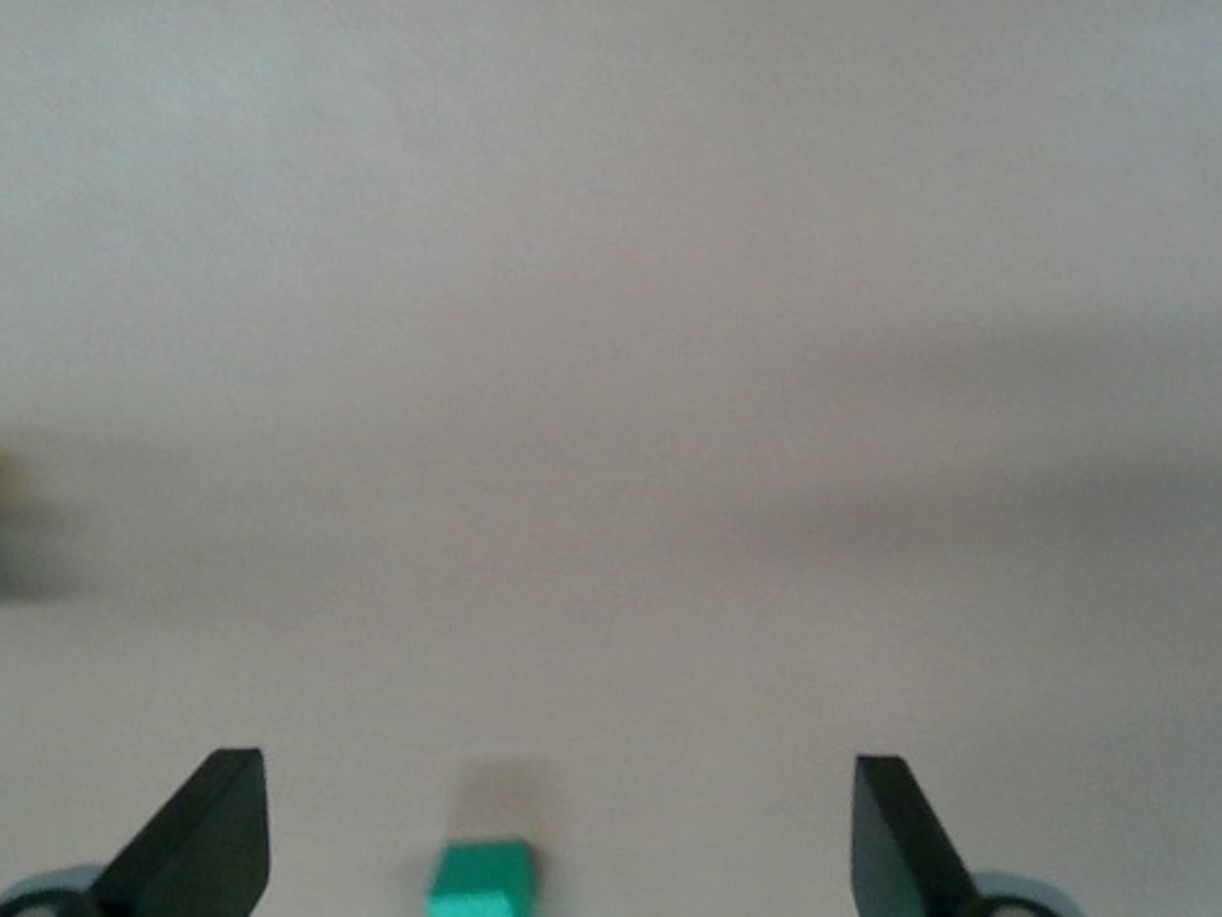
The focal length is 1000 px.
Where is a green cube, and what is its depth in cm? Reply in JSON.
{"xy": [479, 905], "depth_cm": 55.1}
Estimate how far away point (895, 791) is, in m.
0.133
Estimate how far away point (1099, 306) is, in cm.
50.8
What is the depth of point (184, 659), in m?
0.578
